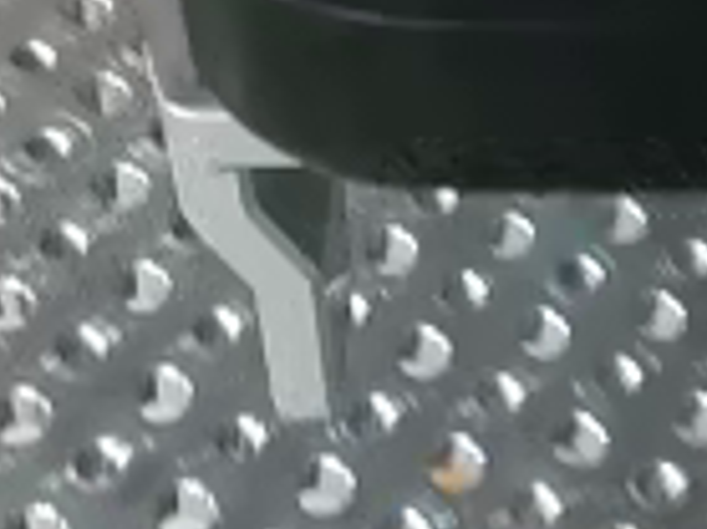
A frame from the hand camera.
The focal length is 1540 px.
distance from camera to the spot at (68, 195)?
25.2 cm.
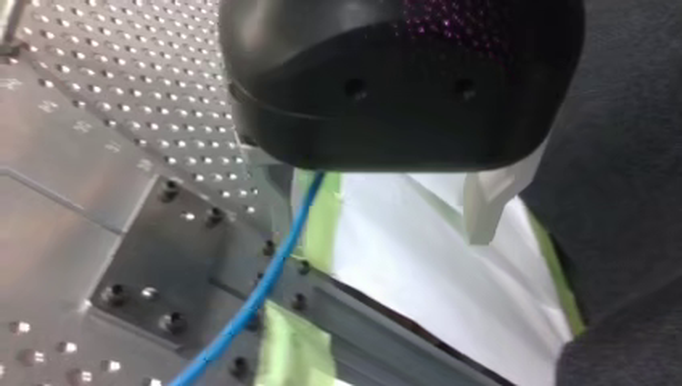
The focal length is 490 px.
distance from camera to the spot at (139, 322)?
23.6 cm.
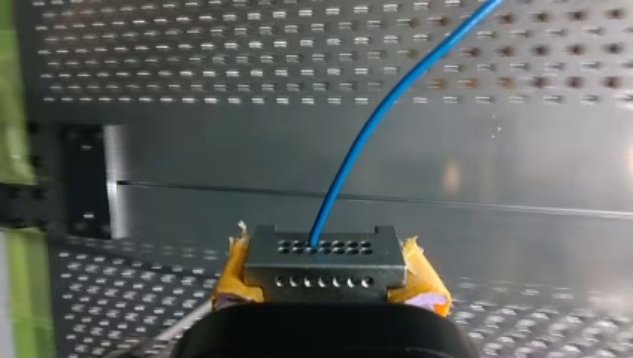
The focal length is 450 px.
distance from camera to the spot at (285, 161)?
33.9 cm.
